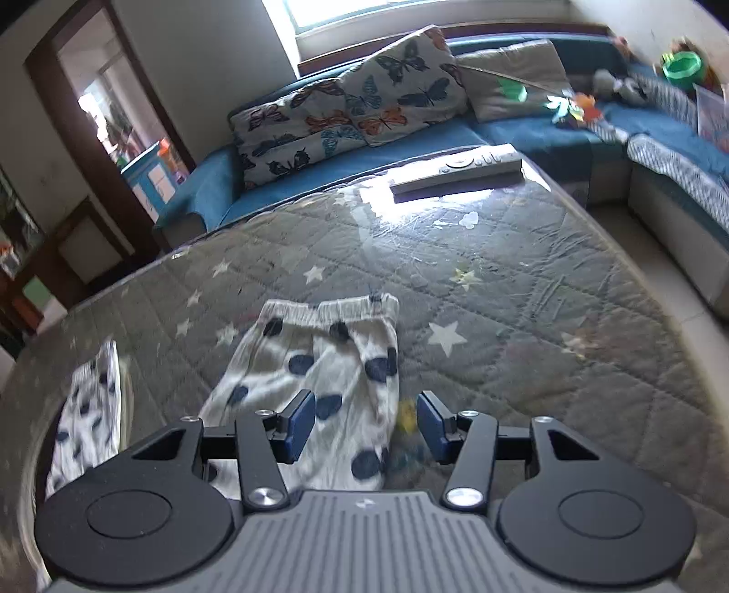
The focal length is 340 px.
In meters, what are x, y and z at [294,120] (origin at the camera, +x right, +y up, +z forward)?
(-0.339, 0.926, 1.376)

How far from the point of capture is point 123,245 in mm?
2078

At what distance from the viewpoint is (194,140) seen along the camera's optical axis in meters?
1.620

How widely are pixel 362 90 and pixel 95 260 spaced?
7.935ft

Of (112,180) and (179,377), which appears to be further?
(112,180)

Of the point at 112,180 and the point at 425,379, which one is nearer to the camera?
the point at 425,379

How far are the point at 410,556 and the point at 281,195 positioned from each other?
1.365 meters

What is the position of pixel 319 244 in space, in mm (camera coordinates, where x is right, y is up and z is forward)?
(-47, 72, 329)

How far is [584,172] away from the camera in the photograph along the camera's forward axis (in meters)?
1.030

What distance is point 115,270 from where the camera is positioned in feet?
7.232

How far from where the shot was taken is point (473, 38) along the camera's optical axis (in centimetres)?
128.9

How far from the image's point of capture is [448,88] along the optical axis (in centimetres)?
129.8

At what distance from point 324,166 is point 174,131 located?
3.622ft

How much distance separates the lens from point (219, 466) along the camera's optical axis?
0.180 metres

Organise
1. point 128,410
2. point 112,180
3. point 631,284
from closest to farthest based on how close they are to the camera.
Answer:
point 631,284, point 128,410, point 112,180

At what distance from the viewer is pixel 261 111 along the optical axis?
54.06 inches

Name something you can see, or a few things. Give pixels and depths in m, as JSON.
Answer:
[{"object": "remote control", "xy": [455, 175], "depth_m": 0.333}, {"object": "trousers", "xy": [315, 373], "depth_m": 0.223}, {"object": "blue sofa", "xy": [412, 140], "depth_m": 1.274}]

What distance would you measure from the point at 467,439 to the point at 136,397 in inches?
12.48
